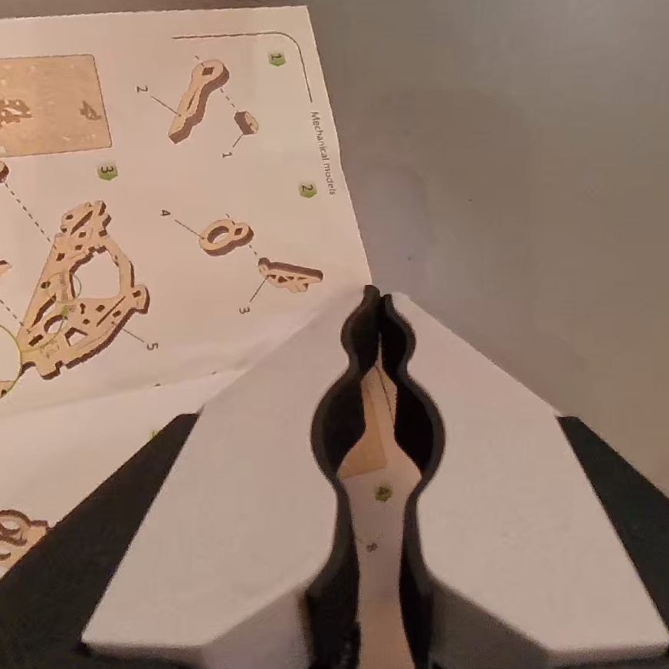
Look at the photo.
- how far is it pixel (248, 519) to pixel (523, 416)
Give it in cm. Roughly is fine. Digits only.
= 4
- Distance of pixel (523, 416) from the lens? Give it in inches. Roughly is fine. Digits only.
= 4
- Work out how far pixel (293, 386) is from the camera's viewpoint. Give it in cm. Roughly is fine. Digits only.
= 10
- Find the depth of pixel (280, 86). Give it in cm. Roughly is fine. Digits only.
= 17
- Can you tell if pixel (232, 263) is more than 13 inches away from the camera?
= No
